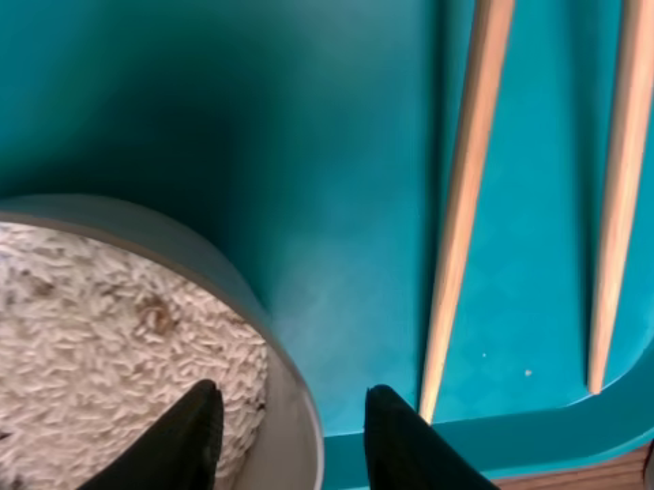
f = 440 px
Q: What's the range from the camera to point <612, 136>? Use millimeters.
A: 114 millimeters
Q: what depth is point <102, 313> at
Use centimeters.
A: 11.4 centimeters
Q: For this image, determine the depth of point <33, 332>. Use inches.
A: 4.4 inches
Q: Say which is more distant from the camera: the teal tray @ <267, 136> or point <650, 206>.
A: point <650, 206>
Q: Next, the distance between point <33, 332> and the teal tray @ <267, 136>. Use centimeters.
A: 8.2 centimeters
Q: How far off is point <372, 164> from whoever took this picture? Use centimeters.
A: 12.0 centimeters
